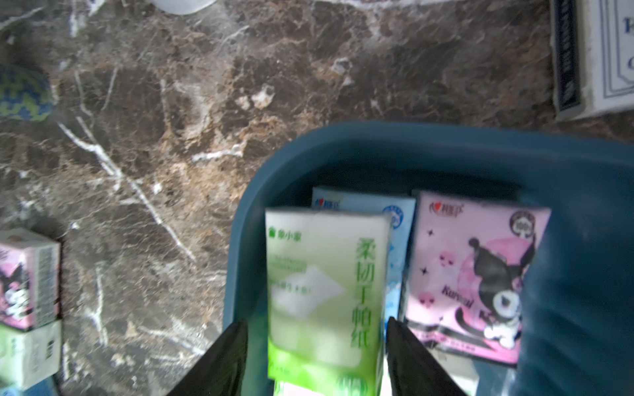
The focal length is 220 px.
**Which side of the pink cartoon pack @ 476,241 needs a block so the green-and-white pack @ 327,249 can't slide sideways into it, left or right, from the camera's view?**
left

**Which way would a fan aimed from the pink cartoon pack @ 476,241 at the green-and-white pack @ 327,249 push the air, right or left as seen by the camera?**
left

